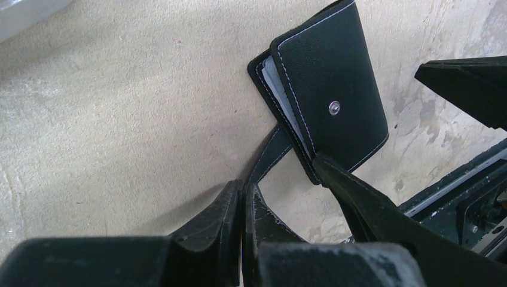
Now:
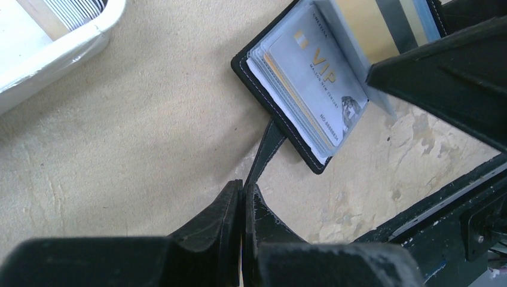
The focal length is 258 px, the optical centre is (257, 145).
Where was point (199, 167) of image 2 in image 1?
[192, 154]
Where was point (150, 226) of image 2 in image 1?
[134, 224]
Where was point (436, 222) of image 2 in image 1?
[434, 213]
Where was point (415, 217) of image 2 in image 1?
[412, 208]
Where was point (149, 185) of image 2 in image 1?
[133, 176]
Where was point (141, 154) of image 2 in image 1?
[124, 139]
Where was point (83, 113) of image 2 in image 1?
[46, 87]
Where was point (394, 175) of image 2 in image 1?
[398, 165]
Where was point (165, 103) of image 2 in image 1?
[152, 78]
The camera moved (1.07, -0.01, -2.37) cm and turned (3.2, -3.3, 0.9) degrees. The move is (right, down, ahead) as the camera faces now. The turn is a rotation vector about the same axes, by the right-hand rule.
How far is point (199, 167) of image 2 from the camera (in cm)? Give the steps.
Match in image 1: (192, 154)
Lens distortion: small
With the camera's turn undone = (192, 154) rotated by (-3.2, 3.3, -0.9) degrees = (208, 169)
Parallax in x = 208 − 199 = 9 px, too small to triangulate
Depth ≈ 17.4 cm
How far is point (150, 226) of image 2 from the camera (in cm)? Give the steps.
Match in image 1: (134, 224)
Lens distortion: small
With the camera's turn undone = (134, 224) rotated by (-3.2, 3.3, -0.9) degrees = (151, 240)
Parallax in y = 240 − 226 = 14 px
Pixels from centre = 240 − 145 = 95 px
Depth = (focal length × move down − pixels from centre × move ahead) ÷ parallax = (258 × (-0.01) − 95 × (-2.37)) ÷ 14 = (-2.58 − (-225.15)) ÷ 14 = 222.57 ÷ 14 = 15.9 cm
